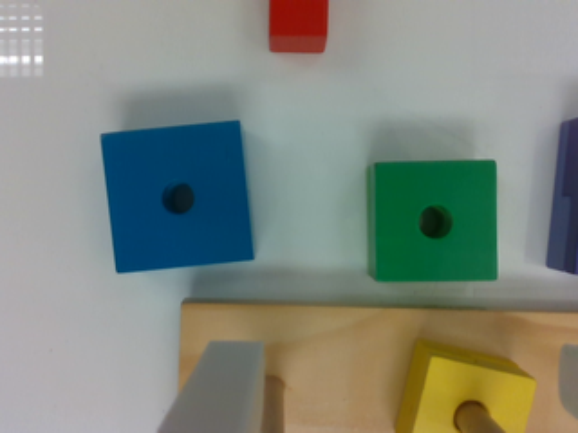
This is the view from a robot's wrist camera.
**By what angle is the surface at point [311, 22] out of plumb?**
84°

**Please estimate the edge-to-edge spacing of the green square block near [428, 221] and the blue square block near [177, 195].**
0.060 metres

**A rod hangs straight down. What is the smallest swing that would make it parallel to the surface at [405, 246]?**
88°

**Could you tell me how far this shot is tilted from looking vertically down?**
2°

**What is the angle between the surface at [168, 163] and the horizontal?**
1°

